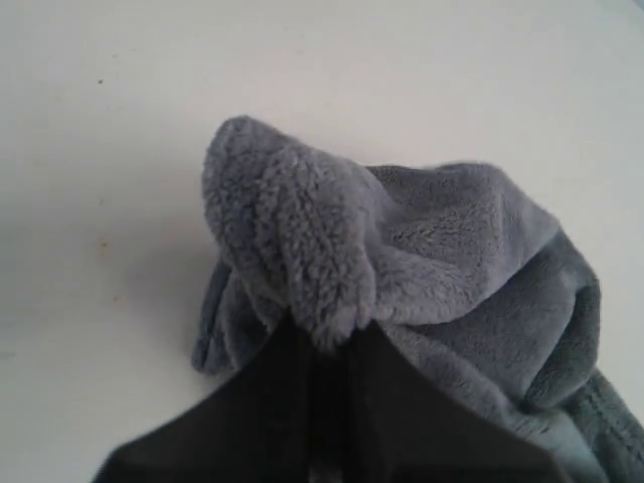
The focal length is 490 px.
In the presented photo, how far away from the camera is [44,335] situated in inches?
11.38

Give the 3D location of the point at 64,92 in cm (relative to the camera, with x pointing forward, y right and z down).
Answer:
(40.2, -20.5, -10.4)

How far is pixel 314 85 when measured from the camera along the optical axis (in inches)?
17.26

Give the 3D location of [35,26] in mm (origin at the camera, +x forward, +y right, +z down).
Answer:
(444, -253, -172)

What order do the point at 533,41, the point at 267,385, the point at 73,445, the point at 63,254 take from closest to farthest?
the point at 267,385, the point at 73,445, the point at 63,254, the point at 533,41

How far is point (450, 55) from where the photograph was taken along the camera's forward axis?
0.481 meters

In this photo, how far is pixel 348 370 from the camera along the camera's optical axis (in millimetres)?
86

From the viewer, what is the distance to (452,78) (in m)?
0.461

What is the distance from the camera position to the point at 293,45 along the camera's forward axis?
18.38 inches

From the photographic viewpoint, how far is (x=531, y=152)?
0.414m

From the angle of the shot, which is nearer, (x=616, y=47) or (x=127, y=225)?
(x=127, y=225)

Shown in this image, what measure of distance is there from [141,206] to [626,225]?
1.170ft

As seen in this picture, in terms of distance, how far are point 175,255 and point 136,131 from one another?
0.119m

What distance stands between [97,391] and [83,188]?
0.476 feet

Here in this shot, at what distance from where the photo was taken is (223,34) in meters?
0.465

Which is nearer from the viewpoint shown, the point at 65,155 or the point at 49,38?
the point at 65,155

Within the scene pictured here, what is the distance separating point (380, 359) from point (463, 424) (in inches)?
0.89
